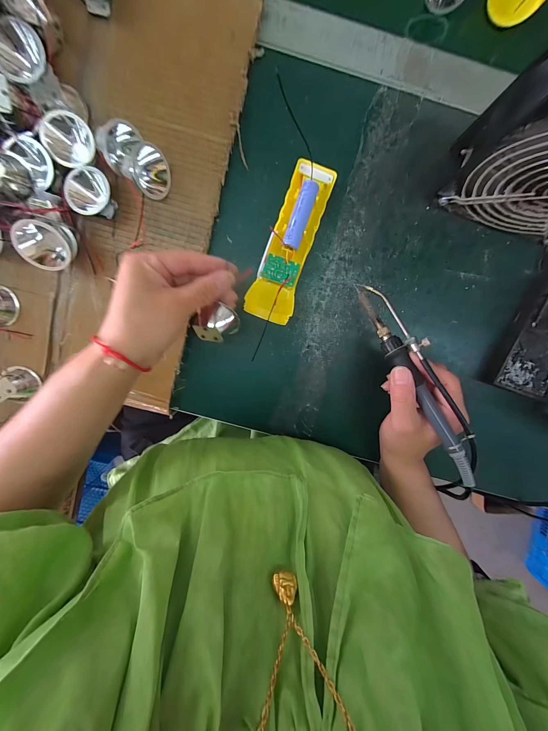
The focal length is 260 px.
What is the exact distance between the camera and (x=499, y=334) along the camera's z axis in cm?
30.7

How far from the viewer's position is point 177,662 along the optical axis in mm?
126

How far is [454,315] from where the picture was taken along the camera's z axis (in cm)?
30.6

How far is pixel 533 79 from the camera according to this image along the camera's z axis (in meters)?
0.187

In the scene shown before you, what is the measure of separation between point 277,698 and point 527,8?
58.7 cm

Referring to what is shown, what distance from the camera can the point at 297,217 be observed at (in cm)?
26.2

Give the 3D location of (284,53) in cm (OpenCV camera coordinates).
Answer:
(1.1, -32.0, 26.5)

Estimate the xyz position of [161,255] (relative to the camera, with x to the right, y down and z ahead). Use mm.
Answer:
(-88, -86, 202)

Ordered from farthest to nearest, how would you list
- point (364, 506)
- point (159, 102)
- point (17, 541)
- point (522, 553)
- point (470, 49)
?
point (522, 553) → point (470, 49) → point (159, 102) → point (364, 506) → point (17, 541)

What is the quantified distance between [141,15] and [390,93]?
26.1 centimetres

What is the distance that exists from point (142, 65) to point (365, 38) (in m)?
0.229

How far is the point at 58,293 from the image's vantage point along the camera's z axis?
0.290 m

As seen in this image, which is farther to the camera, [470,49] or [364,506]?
[470,49]

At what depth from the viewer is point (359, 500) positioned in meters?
0.232

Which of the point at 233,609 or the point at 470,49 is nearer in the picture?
the point at 233,609

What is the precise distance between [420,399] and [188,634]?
241 millimetres

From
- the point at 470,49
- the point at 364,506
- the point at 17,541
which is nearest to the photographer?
the point at 17,541

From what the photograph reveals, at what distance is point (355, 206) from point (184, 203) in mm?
188

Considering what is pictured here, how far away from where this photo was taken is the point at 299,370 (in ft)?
1.037

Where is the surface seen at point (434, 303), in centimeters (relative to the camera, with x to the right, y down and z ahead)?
(18.8, -7.2, 30.2)

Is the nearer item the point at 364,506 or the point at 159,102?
the point at 364,506

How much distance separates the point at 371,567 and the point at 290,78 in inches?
18.00

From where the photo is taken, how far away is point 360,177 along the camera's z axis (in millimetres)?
283
